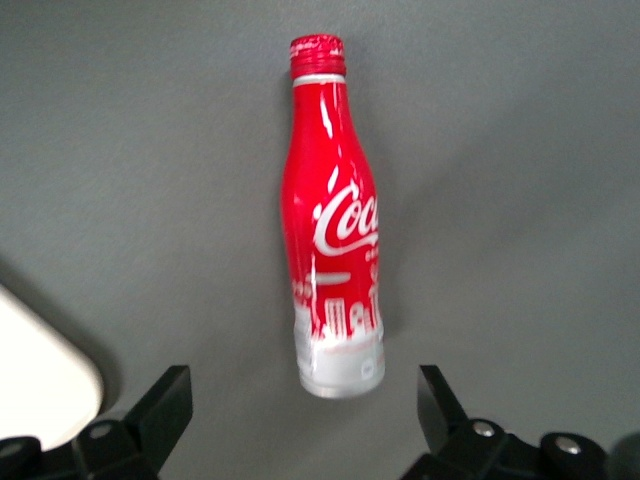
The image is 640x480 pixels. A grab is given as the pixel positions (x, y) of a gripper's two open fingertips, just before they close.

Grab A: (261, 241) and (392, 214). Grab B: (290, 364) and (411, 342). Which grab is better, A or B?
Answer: A

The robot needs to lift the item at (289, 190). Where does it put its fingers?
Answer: [[261, 227], [390, 213]]

